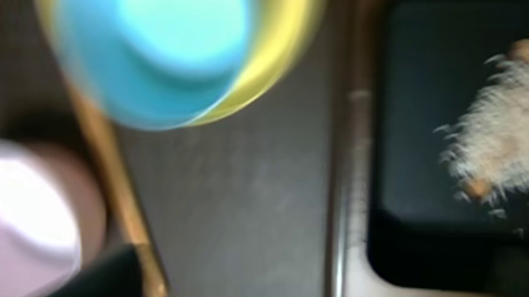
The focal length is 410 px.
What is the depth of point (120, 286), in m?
0.080
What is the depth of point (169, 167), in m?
0.306
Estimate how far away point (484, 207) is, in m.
0.278
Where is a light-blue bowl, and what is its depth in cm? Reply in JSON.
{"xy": [154, 13], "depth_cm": 27.8}
